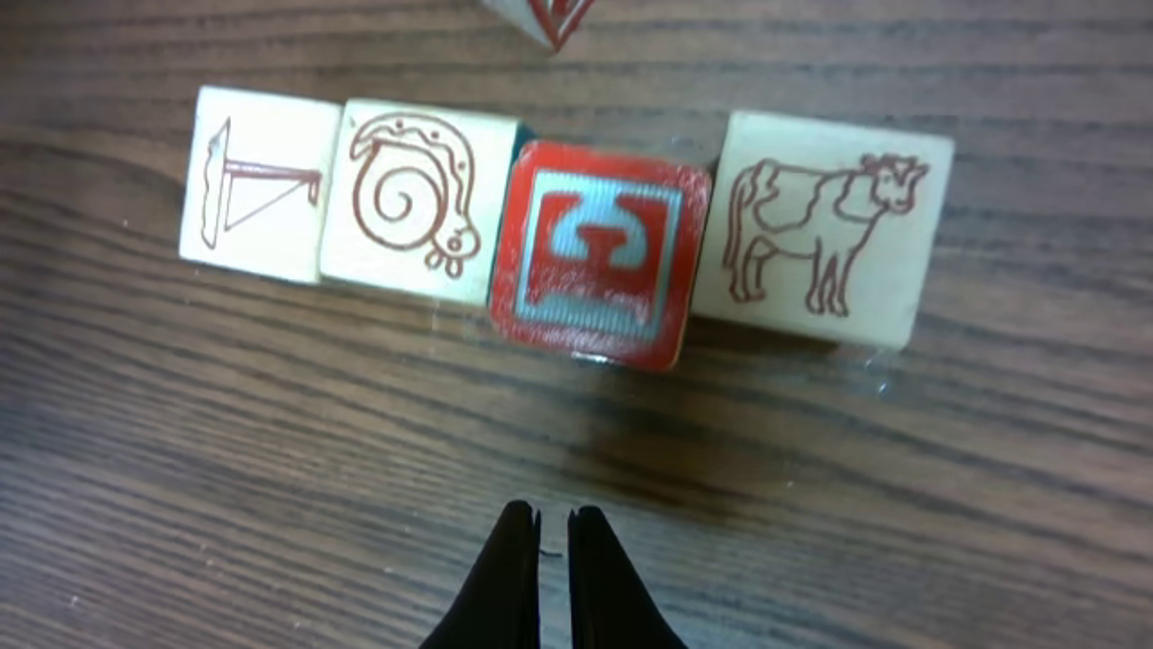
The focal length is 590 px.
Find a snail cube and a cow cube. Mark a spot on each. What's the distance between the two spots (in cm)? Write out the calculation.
Snail cube: pixel (418, 195), depth ≈ 9.2 cm
Cow cube: pixel (835, 228), depth ≈ 8.0 cm
Gap in the image plane ≈ 6.1 cm
Depth gap = 9.2 - 8.0 = 1.2 cm
Distance = √(gap in the image plane² + depth gap²) = √(6.1² + 1.2²) = 6.2 cm
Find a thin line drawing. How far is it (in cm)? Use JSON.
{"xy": [262, 181], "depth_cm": 9.8}
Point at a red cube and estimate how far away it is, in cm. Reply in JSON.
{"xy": [591, 253], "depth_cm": 8.7}
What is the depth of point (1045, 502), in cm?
10.3
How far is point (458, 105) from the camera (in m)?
0.122
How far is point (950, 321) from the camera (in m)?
0.105
